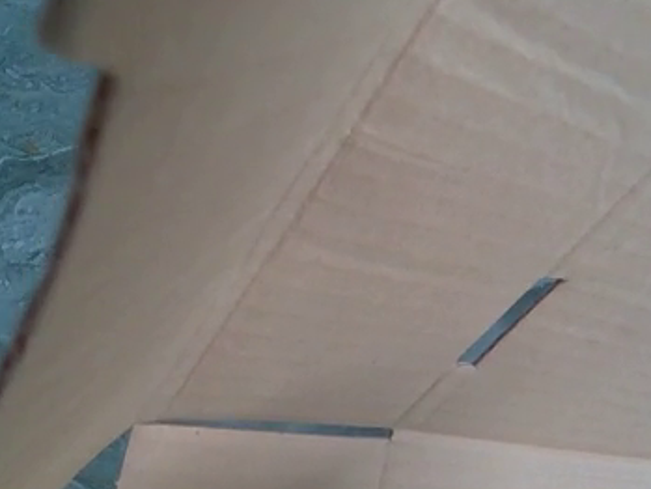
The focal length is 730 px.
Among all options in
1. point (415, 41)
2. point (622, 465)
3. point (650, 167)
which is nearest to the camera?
point (415, 41)

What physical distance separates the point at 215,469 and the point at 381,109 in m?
0.06

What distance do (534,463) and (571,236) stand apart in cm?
5.6

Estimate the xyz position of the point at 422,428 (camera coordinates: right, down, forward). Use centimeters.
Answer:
(1.5, 2.9, 11.7)

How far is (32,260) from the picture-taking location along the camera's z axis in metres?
0.20

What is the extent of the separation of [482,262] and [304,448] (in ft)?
0.13

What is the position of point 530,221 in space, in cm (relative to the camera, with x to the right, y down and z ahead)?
(2.5, -0.3, 8.9)

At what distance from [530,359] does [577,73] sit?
0.05m

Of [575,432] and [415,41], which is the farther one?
[575,432]

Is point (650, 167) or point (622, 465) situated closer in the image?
point (650, 167)

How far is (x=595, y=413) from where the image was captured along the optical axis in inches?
4.98

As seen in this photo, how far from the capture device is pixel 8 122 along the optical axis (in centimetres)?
22.6

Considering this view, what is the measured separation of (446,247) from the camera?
8.8 centimetres

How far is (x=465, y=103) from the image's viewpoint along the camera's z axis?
0.07 meters

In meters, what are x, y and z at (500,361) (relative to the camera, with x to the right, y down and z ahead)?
(0.026, 0.017, 0.109)

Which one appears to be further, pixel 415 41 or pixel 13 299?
pixel 13 299

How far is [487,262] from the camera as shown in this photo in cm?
9.2

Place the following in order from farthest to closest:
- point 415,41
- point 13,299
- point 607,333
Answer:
1. point 13,299
2. point 607,333
3. point 415,41

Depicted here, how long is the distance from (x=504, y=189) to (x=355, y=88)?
0.97 inches

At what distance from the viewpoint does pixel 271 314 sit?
0.287ft

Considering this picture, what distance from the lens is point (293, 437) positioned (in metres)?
0.10

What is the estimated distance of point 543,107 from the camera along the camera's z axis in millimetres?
77
